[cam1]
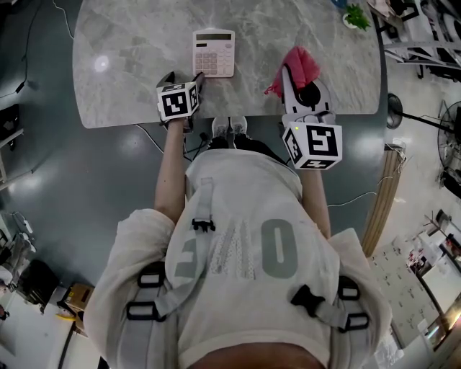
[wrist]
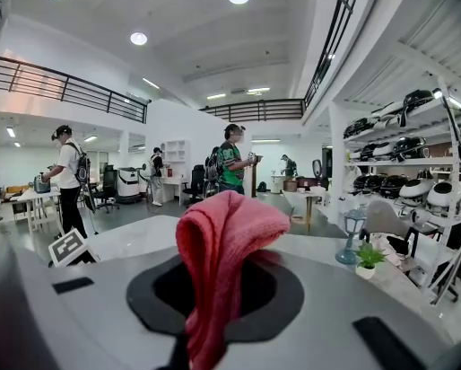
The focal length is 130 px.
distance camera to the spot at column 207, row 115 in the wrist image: 3.69 m
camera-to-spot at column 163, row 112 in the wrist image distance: 3.90 m
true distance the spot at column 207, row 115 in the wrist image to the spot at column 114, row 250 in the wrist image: 4.05 m
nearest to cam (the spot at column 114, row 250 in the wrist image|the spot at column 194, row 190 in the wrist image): the spot at column 114, row 250 in the wrist image
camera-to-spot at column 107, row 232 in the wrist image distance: 0.48 m
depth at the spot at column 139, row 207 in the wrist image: 3.13 m
